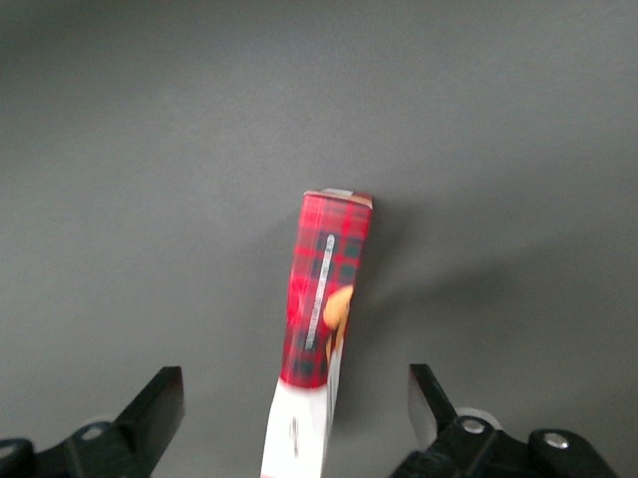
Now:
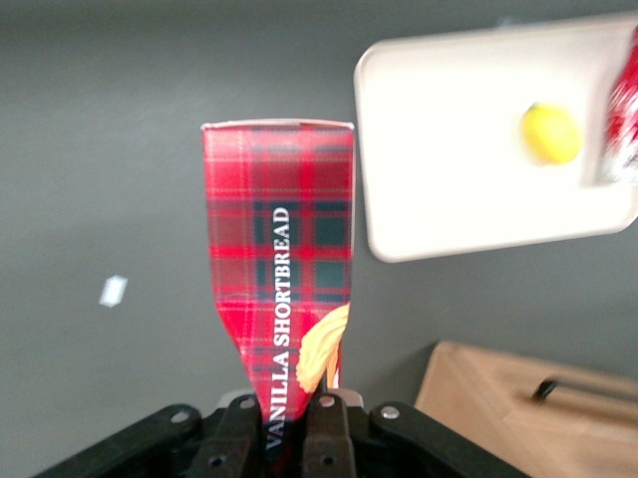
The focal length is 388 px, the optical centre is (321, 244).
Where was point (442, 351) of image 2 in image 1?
out of view
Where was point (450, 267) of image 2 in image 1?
out of view
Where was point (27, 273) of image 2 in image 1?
[210, 314]
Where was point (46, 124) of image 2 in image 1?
[196, 98]
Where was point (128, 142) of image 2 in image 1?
[306, 87]
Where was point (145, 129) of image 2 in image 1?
[326, 60]
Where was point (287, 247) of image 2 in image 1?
moved
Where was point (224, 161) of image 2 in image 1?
moved
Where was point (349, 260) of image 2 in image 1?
moved
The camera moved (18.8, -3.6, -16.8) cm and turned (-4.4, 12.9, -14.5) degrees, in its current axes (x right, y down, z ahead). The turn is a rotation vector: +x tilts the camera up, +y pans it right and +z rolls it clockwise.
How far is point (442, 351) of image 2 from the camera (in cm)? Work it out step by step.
In image 1: out of view, so can't triangulate
Depth ≈ 54.1 cm
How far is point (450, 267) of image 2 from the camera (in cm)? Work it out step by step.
In image 1: out of view, so can't triangulate
Depth ≈ 53.5 cm
